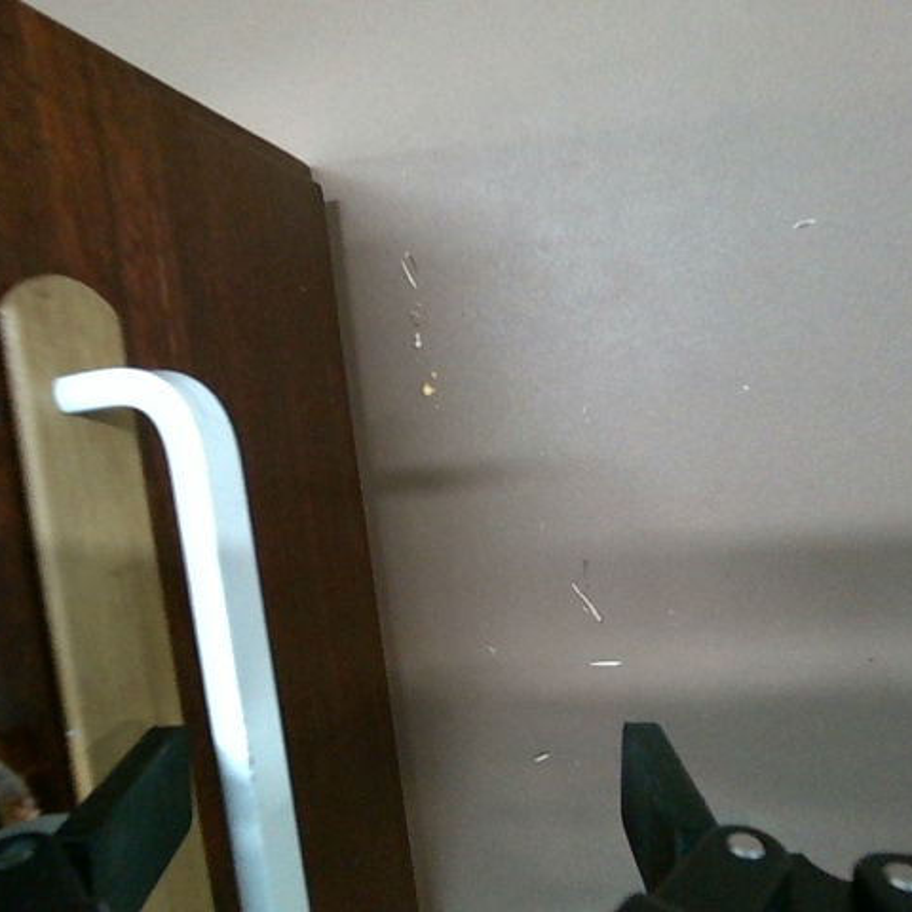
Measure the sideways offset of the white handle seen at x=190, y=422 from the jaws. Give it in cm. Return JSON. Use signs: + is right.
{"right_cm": -4.0}
